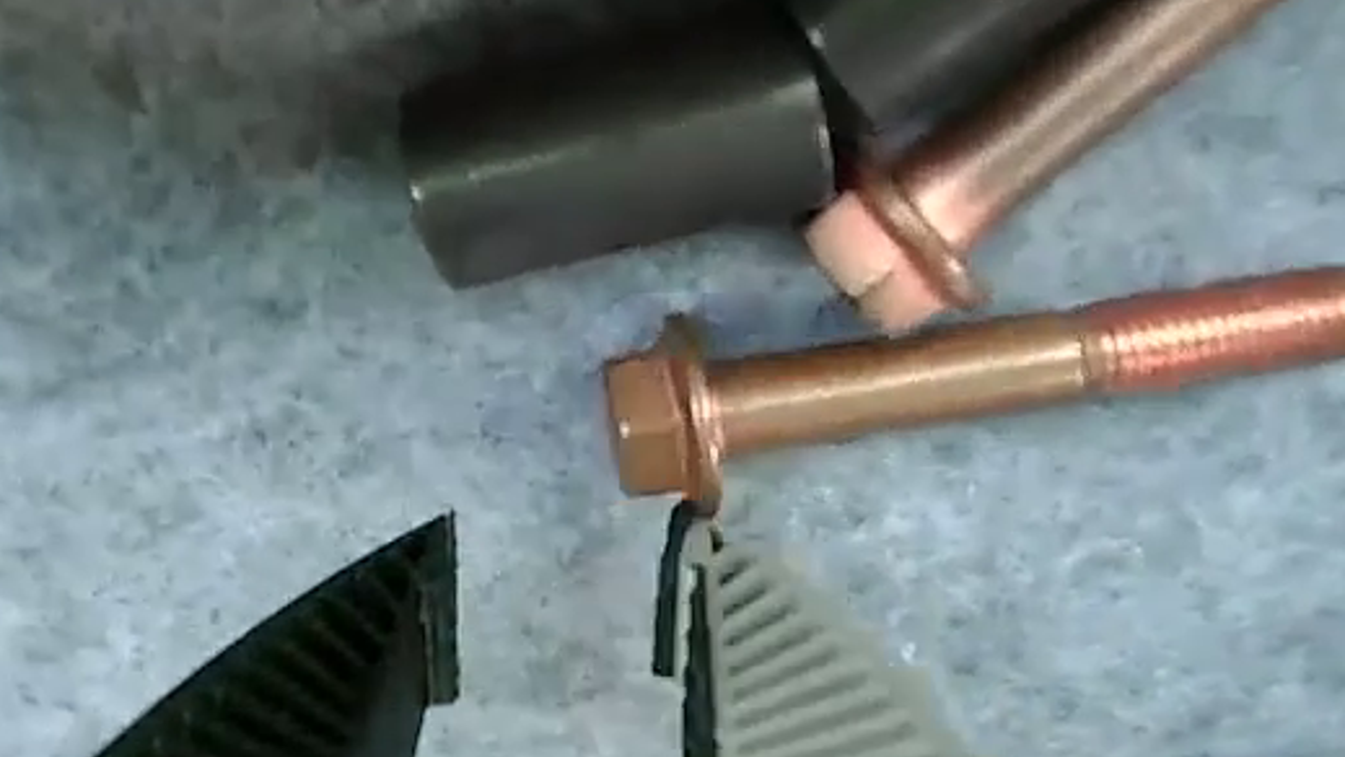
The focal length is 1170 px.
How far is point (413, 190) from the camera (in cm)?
9.3
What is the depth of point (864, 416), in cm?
10.6
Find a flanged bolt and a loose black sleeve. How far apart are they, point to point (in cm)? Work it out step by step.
Flanged bolt: at (929, 377), depth: about 10.5 cm
Loose black sleeve: at (618, 169), depth: about 9.1 cm
Gap across the image: about 3.3 cm
Depth gap = 10.5 - 9.1 = 1.4 cm
Straight-line distance = sqrt(gap across the image^2 + depth gap^2) = sqrt(3.3^2 + 1.4^2) = 3.6 cm
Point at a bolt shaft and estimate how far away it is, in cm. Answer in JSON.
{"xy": [1141, 55], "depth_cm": 8.6}
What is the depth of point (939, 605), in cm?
13.3
